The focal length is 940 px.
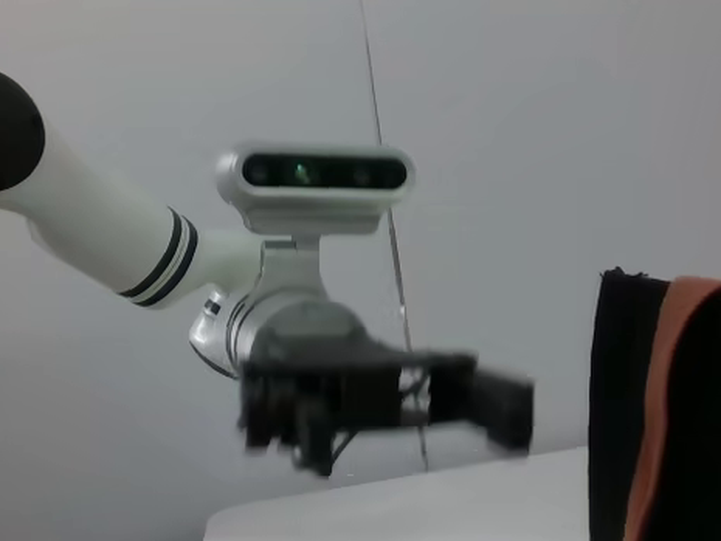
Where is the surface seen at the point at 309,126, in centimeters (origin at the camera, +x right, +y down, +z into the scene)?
(-4.5, -12.6, 81.6)

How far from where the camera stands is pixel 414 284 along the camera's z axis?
835mm

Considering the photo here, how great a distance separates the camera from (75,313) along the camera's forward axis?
807mm

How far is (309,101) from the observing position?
81.4 cm

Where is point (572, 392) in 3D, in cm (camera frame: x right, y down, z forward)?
(19.1, 11.0, 85.5)

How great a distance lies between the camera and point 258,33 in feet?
2.644

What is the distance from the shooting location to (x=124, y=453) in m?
0.820

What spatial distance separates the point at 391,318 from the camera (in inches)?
32.86

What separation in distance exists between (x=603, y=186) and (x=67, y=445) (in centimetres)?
52.3

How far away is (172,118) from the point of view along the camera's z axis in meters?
0.804

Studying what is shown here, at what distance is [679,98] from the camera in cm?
84.4

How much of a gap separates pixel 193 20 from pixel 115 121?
0.109 metres

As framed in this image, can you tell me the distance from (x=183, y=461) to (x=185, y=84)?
32.8 centimetres

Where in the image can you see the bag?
[717,454]

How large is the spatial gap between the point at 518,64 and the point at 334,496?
0.408m
